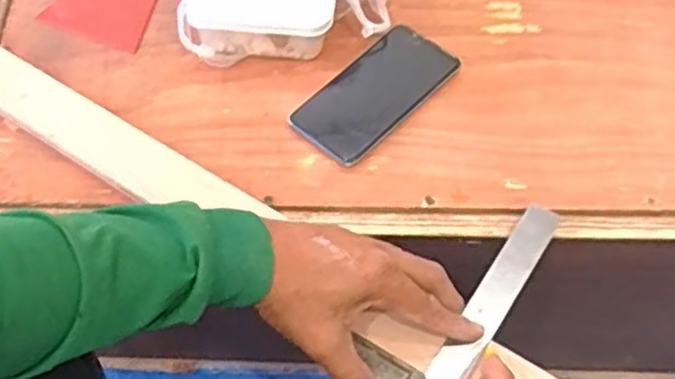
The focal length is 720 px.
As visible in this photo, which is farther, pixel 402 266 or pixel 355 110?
pixel 355 110

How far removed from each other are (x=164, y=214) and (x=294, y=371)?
477mm

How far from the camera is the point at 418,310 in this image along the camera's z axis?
1.659 ft

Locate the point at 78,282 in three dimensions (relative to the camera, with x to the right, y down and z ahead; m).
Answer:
(-0.145, 0.052, 0.383)

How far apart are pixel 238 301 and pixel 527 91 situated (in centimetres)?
35.1

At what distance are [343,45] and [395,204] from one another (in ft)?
0.562

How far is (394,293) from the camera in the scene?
1.619ft

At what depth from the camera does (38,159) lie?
594 mm

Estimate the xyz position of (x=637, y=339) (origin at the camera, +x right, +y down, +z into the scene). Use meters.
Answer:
(0.303, 0.156, 0.786)

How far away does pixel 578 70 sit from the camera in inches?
27.22

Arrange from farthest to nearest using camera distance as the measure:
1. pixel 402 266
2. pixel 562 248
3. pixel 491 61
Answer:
pixel 491 61
pixel 562 248
pixel 402 266

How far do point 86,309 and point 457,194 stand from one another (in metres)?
0.335

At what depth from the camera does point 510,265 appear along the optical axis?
1.850 feet

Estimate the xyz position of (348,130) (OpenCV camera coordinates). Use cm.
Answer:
(0.6, -5.0, 63.3)

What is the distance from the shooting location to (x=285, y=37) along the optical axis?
2.140 ft

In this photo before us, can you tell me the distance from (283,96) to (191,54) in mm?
99

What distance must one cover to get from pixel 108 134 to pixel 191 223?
21.3 cm

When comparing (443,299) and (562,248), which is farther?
(562,248)

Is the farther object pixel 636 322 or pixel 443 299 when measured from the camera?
pixel 636 322

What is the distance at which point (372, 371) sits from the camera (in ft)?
1.639

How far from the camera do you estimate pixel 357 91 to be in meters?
0.651

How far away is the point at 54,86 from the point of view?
0.618m

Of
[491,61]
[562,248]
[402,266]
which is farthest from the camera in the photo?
[491,61]
